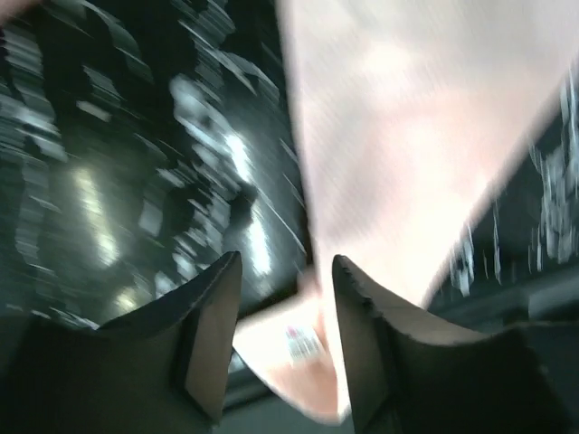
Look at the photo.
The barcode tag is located 0.151 meters from the end effector's fingertips.
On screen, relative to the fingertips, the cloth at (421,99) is higher.
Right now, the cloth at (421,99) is 0.184 meters from the gripper tips.
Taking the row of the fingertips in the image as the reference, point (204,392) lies below it.
